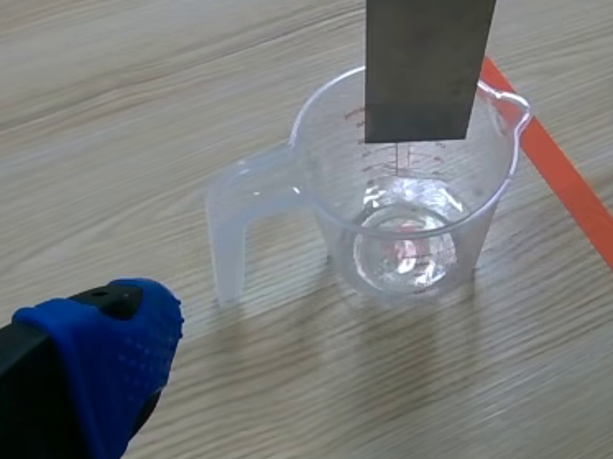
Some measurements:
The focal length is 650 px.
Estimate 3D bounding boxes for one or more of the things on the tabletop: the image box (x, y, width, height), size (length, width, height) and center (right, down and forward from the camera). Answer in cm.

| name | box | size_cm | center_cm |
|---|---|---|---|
| clear plastic measuring cup | [207, 67, 324, 237] | [12.7, 7.9, 8.9] | [2.6, -1.1, 29.9] |

